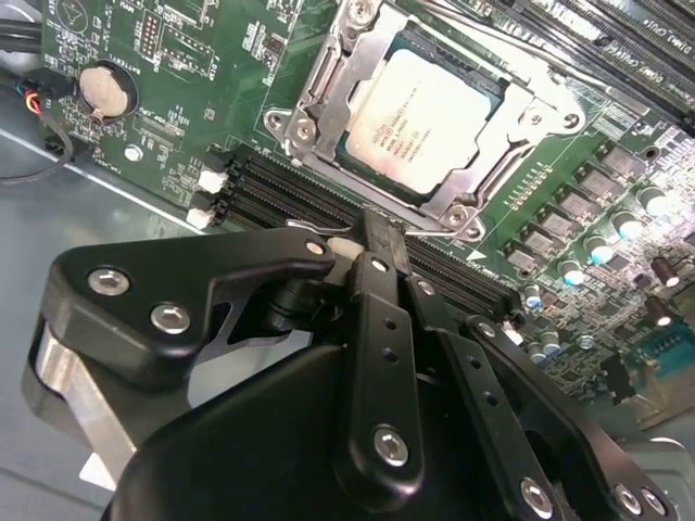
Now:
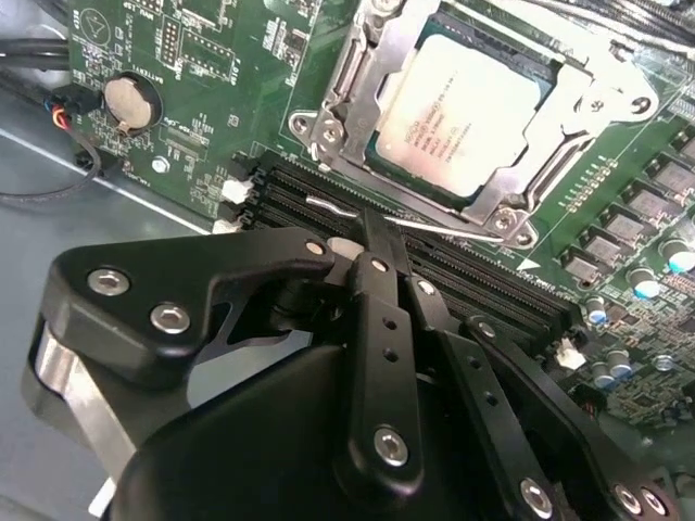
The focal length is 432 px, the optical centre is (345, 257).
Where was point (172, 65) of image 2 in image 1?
[150, 58]
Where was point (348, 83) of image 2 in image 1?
[322, 86]
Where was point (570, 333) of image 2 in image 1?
[510, 316]
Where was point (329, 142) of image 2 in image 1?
[302, 139]
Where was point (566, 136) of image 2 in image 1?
[511, 144]
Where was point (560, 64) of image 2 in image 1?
[508, 82]
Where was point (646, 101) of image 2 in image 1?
[576, 118]
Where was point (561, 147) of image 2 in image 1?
[507, 153]
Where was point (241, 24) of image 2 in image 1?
[222, 24]
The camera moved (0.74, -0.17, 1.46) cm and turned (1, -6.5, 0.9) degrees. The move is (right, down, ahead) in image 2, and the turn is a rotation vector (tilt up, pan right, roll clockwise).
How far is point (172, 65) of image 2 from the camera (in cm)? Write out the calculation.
Match in image 1: (150, 58)
Lens distortion: small
Corrected for the turn = (150, 58) rotated by (-1, 6.5, -0.9) degrees = (205, 78)
Disparity in x = 205 - 172 = 33 px
Pixels from centre = 205 - 345 = -140 px
Depth = (focal length · move right - pixels from centre · move ahead) / disparity = (432 · 0.74 - (-140) · 1.46) / 33 = (319.68 - (-204.4)) / 33 = 524.08 / 33 = 15.9 cm
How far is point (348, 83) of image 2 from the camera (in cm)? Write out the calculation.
Match in image 1: (322, 86)
Lens distortion: small
Corrected for the turn = (322, 86) rotated by (-1, 6.5, -0.9) degrees = (368, 95)
Disparity in x = 368 - 348 = 20 px
Pixels from centre = 368 - 345 = 23 px
Depth = (focal length · move right - pixels from centre · move ahead) / disparity = (432 · 0.74 - 23 · 1.46) / 20 = (319.68 - 33.58) / 20 = 286.1 / 20 = 14.3 cm
